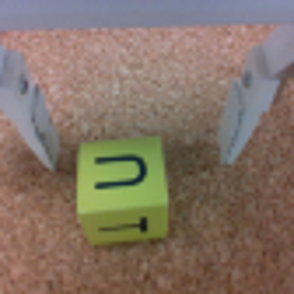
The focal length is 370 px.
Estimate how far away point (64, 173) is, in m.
0.191
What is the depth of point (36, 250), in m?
0.168
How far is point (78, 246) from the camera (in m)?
0.170
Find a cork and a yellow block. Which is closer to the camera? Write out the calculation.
Cork: pixel (159, 54), depth: about 24.2 cm
Yellow block: pixel (124, 190), depth: about 14.5 cm
Comparison: 14.5 < 24.2
Closer: yellow block
